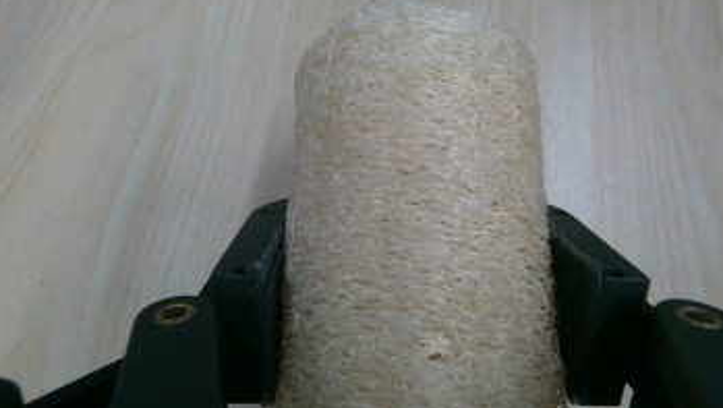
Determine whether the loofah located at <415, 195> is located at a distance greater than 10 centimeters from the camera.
No.
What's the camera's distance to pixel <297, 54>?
That's 13.4 centimeters.
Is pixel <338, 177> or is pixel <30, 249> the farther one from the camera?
The more distant is pixel <30, 249>.
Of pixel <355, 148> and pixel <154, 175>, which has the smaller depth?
Pixel <355, 148> is the nearer one.
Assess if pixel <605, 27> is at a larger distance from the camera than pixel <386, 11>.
Yes.
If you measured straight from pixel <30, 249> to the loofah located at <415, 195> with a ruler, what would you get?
I'd say 10.6 centimeters.
